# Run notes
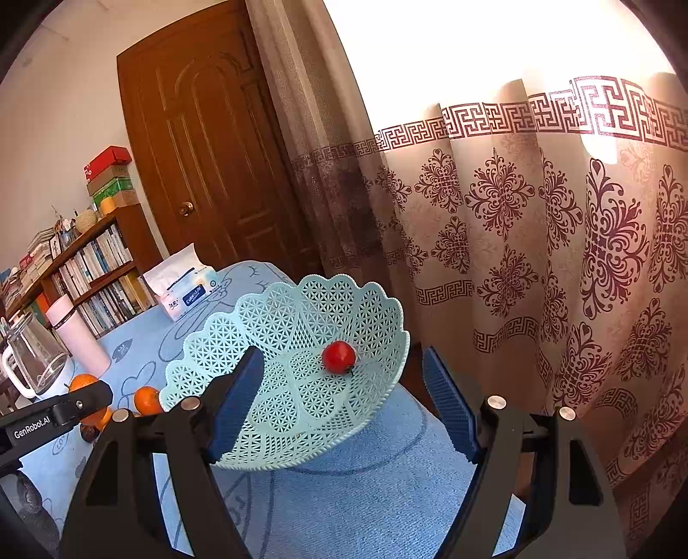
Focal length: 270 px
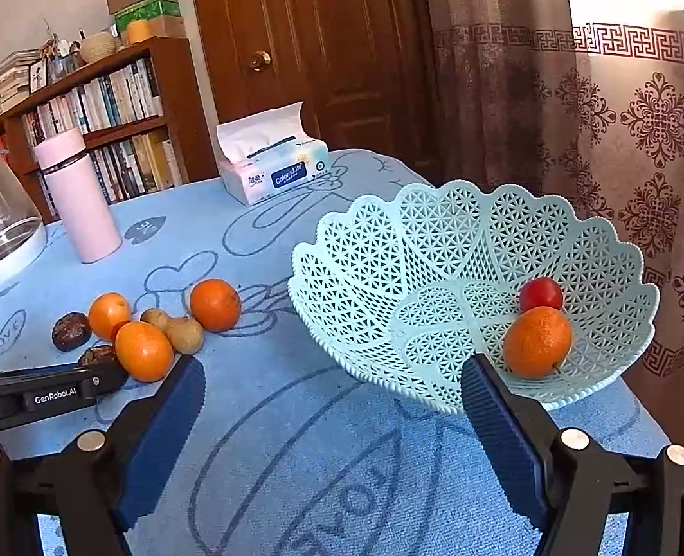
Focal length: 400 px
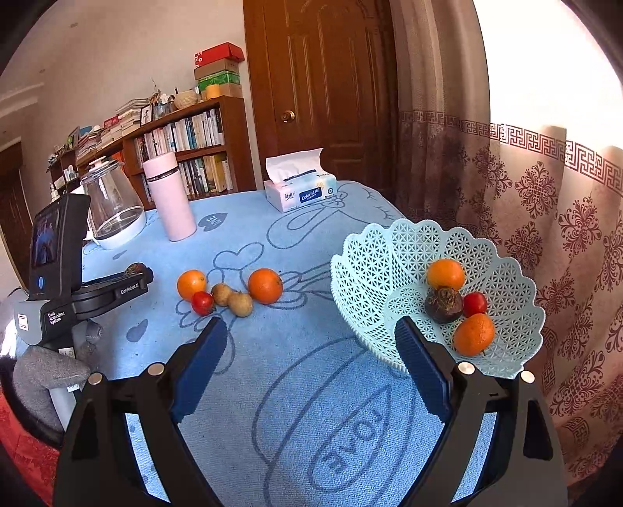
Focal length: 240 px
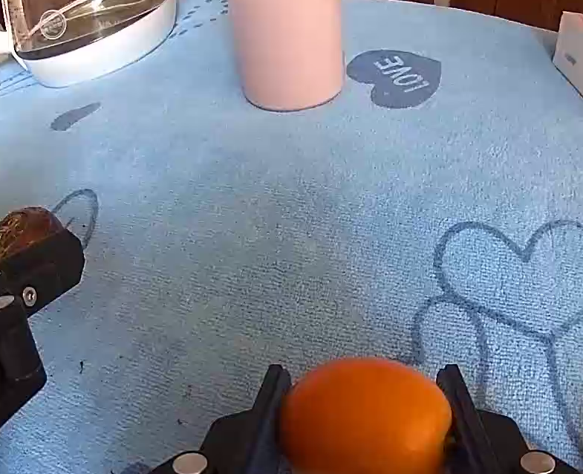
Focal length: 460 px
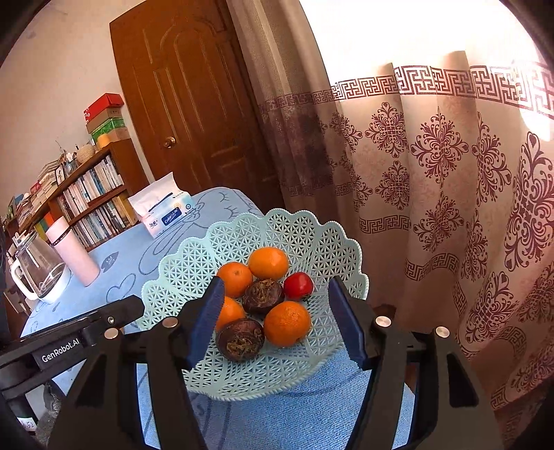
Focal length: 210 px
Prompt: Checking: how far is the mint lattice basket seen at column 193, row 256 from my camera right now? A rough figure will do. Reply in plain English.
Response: About 248mm from the camera.

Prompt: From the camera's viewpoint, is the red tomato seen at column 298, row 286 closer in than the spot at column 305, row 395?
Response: Nope

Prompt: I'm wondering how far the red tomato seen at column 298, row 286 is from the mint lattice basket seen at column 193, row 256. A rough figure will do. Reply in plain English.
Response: Straight line: 135mm.

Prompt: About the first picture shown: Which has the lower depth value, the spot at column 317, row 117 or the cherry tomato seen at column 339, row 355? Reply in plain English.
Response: The cherry tomato seen at column 339, row 355 is closer.

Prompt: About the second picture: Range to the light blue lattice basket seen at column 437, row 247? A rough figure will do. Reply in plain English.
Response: The depth is 299mm.

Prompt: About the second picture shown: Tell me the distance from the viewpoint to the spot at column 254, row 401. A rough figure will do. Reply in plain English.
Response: The camera is 219mm from the spot at column 254, row 401.

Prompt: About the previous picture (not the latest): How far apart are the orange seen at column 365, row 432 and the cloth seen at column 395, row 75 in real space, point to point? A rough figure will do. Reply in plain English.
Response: I get 244mm.

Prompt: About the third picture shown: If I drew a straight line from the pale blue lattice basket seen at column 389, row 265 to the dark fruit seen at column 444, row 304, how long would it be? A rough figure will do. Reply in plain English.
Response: It comes to 84mm.

